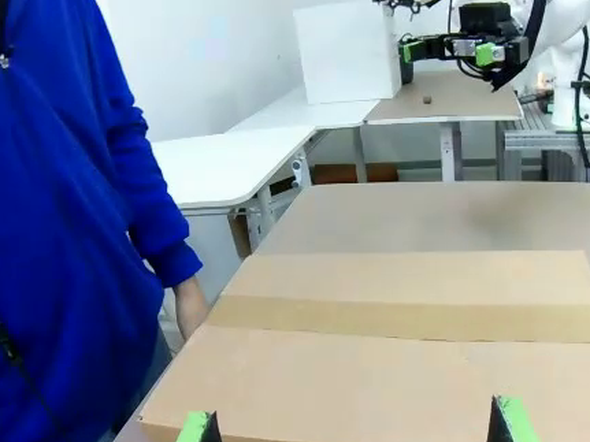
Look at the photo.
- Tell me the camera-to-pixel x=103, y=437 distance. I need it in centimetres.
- 54.0 centimetres
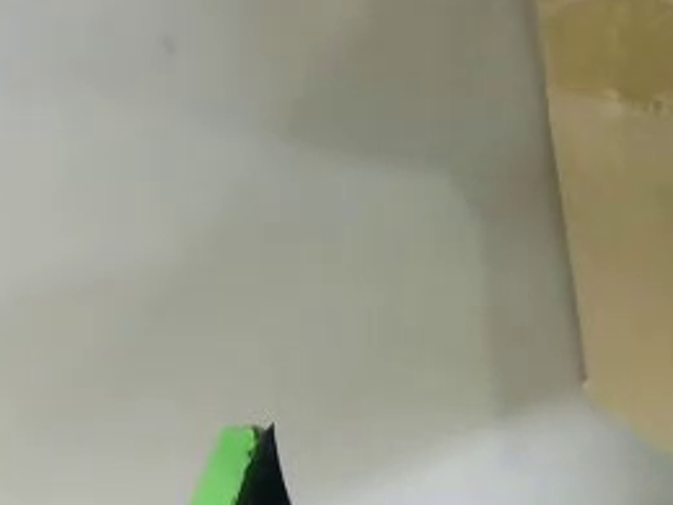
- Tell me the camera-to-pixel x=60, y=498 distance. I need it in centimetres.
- 25.3 centimetres
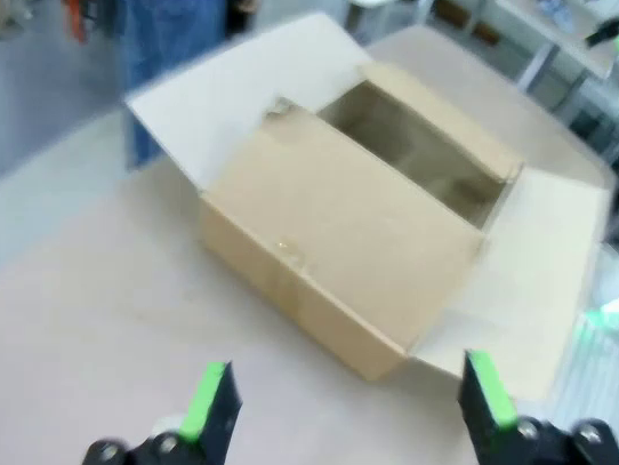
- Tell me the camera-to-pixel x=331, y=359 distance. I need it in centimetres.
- 43.3 centimetres
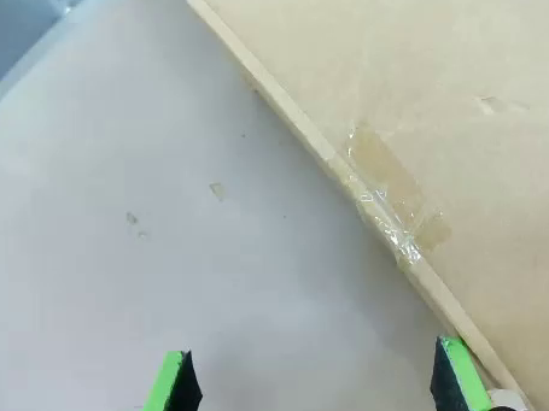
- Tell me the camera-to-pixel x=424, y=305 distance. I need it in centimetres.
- 22.6 centimetres
